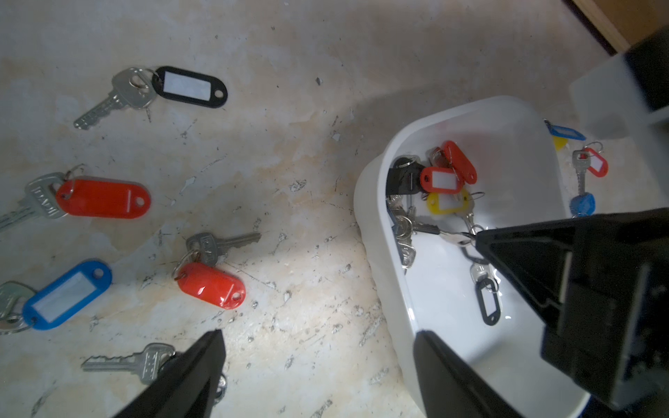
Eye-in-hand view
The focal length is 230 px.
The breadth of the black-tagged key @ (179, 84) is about 22 millimeters.
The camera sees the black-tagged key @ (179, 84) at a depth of 167 millimeters.
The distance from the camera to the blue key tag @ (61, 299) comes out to 145 millimeters.
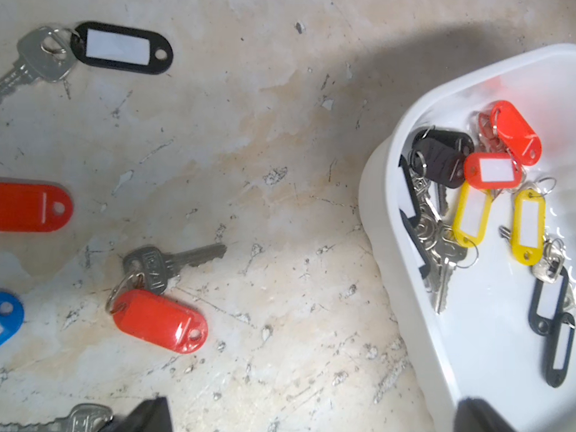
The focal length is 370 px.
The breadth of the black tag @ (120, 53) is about 22 millimeters.
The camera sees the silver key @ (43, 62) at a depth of 188 millimeters.
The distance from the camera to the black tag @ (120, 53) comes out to 196 millimeters.
